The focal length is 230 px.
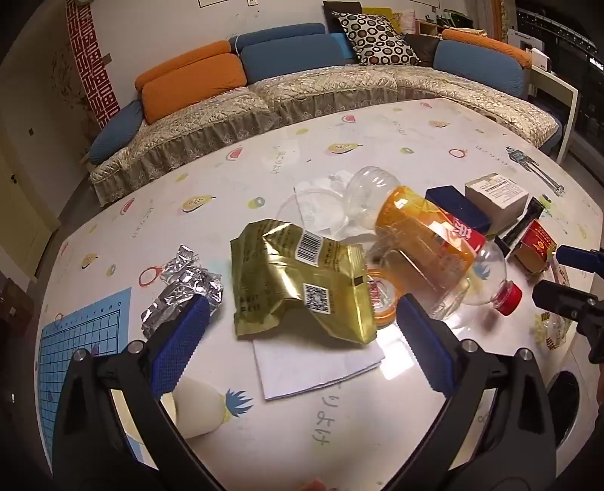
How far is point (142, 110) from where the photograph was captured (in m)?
1.176

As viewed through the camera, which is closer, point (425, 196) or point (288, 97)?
point (425, 196)

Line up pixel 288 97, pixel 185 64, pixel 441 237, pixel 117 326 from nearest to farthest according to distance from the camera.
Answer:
pixel 441 237 < pixel 117 326 < pixel 288 97 < pixel 185 64

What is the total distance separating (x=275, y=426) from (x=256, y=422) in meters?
0.017

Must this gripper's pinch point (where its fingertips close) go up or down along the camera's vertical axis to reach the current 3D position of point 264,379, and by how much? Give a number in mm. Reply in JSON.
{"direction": "down", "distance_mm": 90}

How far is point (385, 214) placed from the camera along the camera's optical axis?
206 millimetres

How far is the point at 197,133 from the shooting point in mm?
903

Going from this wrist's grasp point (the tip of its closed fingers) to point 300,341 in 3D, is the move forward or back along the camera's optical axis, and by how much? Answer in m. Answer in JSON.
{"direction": "forward", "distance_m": 0.064}

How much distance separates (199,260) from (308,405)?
217 millimetres

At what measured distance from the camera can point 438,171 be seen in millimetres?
331

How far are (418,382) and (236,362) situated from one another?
0.539 ft

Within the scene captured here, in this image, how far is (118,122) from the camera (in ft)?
3.061

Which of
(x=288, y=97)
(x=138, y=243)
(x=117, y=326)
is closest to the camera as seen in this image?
(x=117, y=326)

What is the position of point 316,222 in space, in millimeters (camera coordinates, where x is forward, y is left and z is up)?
(291, -16, 17)

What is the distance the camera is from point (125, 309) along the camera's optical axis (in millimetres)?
239

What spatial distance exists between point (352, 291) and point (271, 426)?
0.140m

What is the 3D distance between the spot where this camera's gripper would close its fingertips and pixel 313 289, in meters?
0.042

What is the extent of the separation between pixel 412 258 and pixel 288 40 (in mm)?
1815

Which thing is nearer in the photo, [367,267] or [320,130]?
[367,267]

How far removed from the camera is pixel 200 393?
0.168 m

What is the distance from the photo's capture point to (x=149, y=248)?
1.027ft

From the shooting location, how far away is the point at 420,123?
1.520ft

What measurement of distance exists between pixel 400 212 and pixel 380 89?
120.2 centimetres

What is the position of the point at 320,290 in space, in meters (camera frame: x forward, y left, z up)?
(0.173, -0.012, -0.041)

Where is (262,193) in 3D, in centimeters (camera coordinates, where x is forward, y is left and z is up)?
(35.1, 6.4, 6.5)

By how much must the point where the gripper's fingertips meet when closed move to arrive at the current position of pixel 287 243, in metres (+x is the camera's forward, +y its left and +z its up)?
(0.065, 0.013, 0.029)
